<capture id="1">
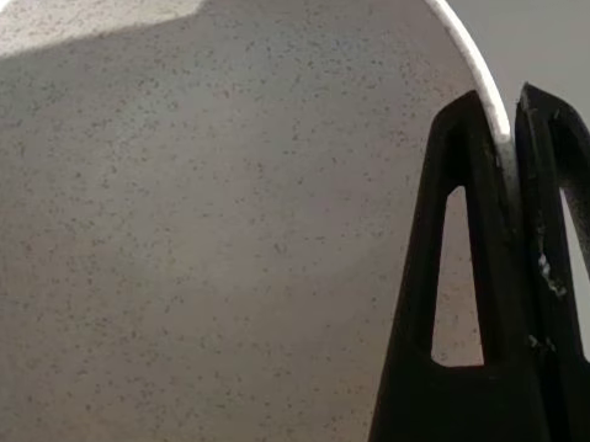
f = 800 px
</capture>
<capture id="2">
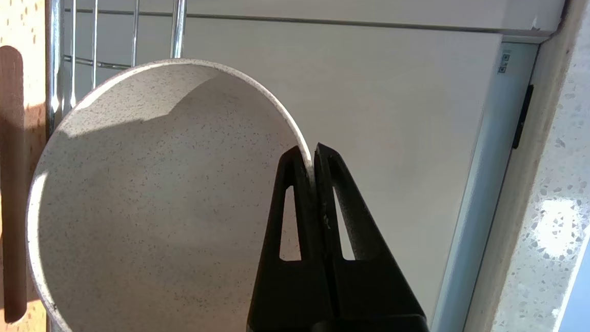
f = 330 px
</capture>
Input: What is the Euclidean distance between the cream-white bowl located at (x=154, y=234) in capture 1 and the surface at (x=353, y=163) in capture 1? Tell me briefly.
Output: About 4.7 cm, straight-line.
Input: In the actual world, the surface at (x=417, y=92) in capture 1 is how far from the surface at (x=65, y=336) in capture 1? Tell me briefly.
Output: Around 9.1 cm.
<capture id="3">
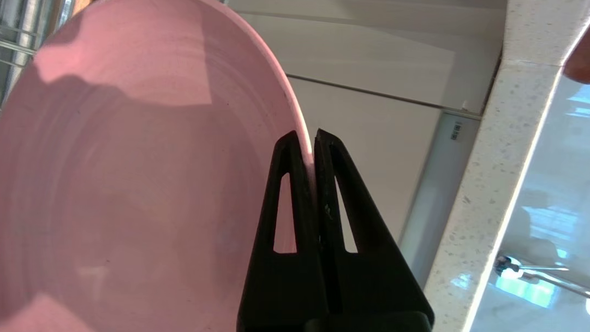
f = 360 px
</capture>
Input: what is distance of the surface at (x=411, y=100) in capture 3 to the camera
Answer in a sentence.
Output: The camera is 34.2 cm from the surface at (x=411, y=100) in capture 3.
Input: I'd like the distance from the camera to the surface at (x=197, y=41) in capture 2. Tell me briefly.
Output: About 31.3 cm.
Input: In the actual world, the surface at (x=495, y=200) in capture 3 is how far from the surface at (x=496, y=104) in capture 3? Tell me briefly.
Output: Estimated: 7.9 cm.
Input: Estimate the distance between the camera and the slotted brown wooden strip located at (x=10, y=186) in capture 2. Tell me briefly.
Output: About 12.7 cm from the camera.
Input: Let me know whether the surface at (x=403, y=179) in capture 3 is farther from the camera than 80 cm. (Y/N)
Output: N
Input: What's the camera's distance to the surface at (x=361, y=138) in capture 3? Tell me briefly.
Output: Roughly 36.4 cm.
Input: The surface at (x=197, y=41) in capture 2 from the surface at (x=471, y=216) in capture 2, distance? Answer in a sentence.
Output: My estimate is 30.3 cm.
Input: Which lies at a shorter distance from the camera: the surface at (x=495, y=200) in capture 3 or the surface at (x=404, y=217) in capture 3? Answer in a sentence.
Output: The surface at (x=495, y=200) in capture 3 sits closer.
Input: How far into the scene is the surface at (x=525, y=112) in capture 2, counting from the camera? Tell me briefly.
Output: Maybe 27.6 cm.
